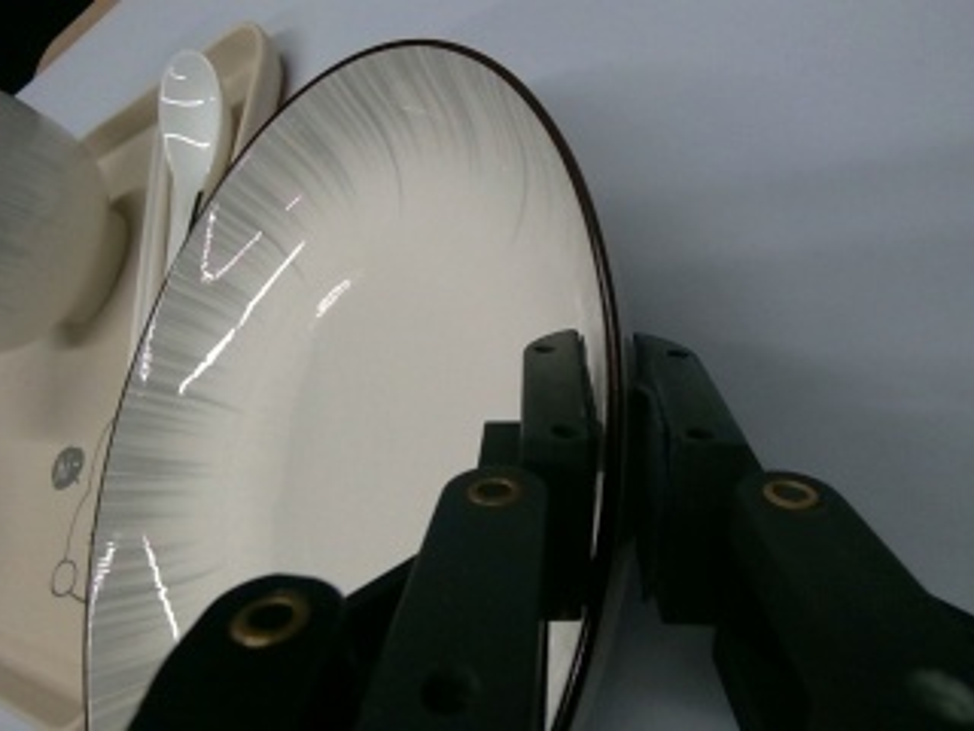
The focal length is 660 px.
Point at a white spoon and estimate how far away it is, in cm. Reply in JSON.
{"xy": [196, 126], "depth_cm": 26.0}
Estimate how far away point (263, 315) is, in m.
0.207
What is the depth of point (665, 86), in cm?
14.8
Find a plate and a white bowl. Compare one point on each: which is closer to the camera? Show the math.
Plate: at (394, 251), depth ≈ 18.3 cm
White bowl: at (13, 226), depth ≈ 25.2 cm
Comparison: 18.3 < 25.2
Closer: plate
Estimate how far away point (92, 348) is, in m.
0.299
